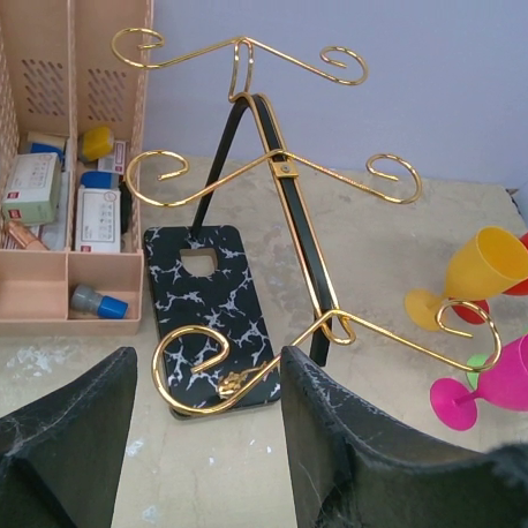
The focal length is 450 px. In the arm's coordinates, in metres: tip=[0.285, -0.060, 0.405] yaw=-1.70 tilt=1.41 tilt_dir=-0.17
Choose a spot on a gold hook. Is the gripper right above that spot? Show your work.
Gold hook: at (277, 152)
Where the gripper would land: (127, 502)
Offset right in the picture ~ 0.072 m
Offset up in the picture ~ 0.225 m
Picture right, in the arm's axes = (cos(yaw), sin(yaw)) = (cos(-1.70), sin(-1.70)) = (-0.129, -0.992)
Picture up, in the arm's axes = (-sin(yaw), cos(yaw)) = (0.992, -0.129)
Move = offset right * picture right + offset up * picture up = 0.072 * (-0.129, -0.992) + 0.225 * (0.992, -0.129) = (0.214, -0.100) m
Goal = tip + move = (0.285, -0.060) + (0.214, -0.100) = (0.499, -0.160) m
Length of the move = sqrt(0.214**2 + (-0.100)**2) = 0.236 m
Lined up (within 0.02 m)? 0.236 >= 0.02, so no
